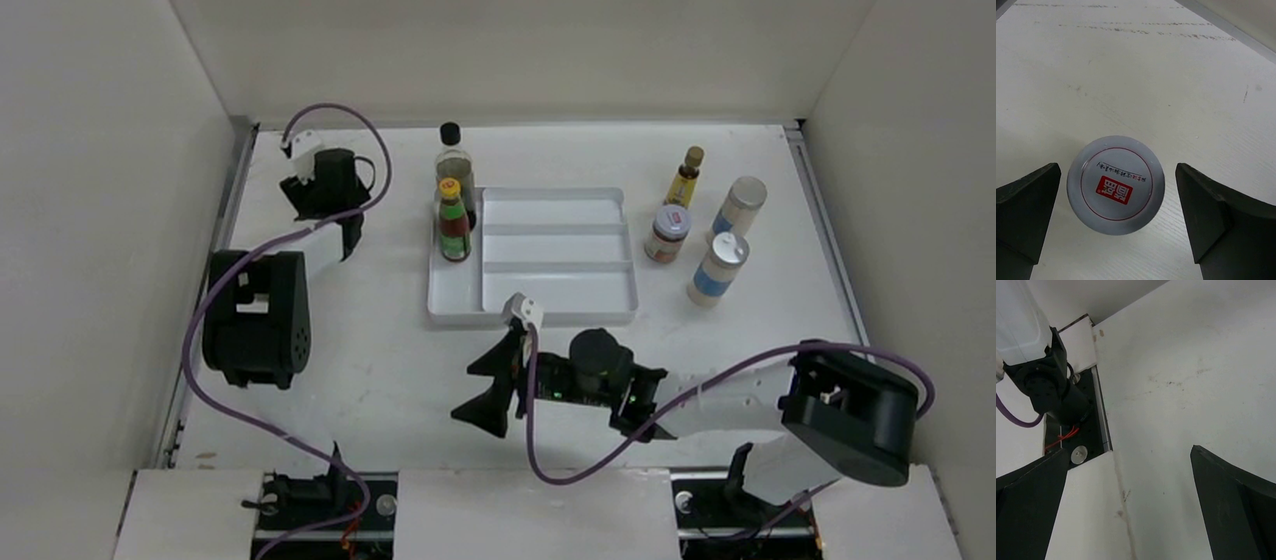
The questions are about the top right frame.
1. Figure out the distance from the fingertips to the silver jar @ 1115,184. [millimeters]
Approximately 13 mm.
